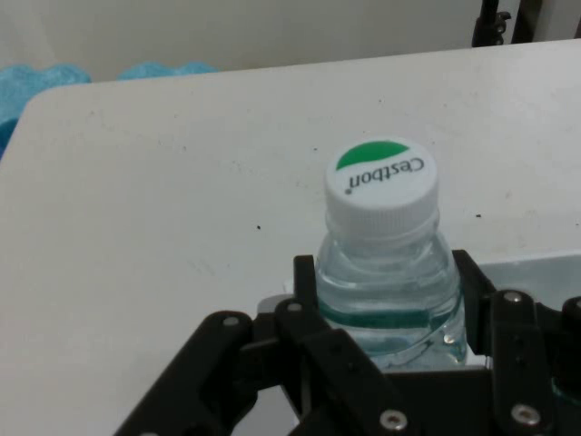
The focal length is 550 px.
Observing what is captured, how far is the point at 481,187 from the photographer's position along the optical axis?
15.49 inches

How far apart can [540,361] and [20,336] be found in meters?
0.317

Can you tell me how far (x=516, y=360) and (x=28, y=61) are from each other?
940 millimetres

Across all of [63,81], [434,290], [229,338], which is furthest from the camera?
[63,81]

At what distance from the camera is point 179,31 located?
0.911 meters

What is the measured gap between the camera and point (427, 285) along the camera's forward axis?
174 mm

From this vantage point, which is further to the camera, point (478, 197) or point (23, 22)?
point (23, 22)

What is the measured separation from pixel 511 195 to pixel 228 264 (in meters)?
0.202

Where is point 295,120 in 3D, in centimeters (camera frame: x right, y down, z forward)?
(0.4, -8.1, 46.0)

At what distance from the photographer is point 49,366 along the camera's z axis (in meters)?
0.324

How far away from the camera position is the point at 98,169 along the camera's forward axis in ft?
1.436

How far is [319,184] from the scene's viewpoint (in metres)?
0.407

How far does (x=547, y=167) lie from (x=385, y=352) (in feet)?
0.936

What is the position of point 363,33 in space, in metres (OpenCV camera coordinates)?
(0.121, -0.308, 0.922)

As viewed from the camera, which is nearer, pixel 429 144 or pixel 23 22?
pixel 429 144

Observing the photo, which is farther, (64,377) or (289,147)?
(289,147)

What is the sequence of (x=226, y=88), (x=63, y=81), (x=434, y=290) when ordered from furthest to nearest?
(x=63, y=81), (x=226, y=88), (x=434, y=290)

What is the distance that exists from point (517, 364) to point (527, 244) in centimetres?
26.9

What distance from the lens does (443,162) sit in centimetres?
41.4

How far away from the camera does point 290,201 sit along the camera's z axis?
398mm

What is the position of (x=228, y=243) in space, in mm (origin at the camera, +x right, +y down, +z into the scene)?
(-43, 18, 376)

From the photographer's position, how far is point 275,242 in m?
0.374

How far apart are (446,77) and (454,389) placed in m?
0.416
